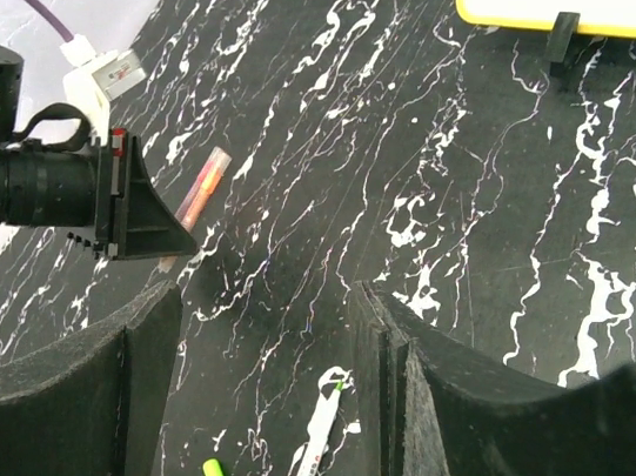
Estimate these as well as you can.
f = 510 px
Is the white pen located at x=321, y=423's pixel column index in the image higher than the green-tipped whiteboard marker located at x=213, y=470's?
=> Yes
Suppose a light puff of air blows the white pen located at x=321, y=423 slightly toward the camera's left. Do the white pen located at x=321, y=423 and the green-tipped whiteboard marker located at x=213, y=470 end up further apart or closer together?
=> Closer together
